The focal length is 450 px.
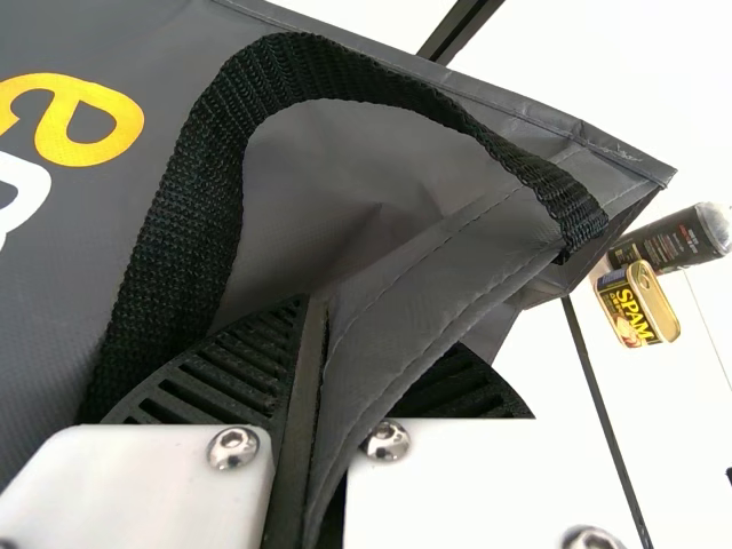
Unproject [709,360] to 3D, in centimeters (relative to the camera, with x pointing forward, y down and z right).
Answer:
(60.8, 12.9, 47.4)

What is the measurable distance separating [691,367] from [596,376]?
0.654 ft

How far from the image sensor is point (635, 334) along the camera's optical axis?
1.671ft

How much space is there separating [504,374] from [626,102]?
40.3cm

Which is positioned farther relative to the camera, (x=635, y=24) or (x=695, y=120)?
(x=695, y=120)

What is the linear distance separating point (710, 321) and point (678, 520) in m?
0.30

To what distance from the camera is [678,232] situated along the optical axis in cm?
50.4

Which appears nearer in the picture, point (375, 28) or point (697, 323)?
point (375, 28)

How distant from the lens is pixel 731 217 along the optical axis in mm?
484

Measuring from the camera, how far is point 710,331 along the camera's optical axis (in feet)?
2.07

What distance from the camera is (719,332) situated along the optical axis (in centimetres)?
63.0

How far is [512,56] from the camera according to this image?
440 millimetres

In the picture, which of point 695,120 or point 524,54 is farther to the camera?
point 695,120

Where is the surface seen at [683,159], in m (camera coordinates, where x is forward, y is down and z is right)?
(0.667, -0.163, 0.479)

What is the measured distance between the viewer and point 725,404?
591 millimetres

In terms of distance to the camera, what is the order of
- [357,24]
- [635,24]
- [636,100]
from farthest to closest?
[636,100]
[635,24]
[357,24]

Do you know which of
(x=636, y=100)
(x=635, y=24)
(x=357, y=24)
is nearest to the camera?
(x=357, y=24)

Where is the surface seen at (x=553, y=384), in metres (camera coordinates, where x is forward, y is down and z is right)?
(0.454, 0.120, 0.191)

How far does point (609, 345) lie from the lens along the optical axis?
0.52m

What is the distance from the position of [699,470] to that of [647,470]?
96mm

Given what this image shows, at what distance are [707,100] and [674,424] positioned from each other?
441mm

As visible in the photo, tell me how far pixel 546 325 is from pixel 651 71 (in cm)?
32.6

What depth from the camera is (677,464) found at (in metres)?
0.50
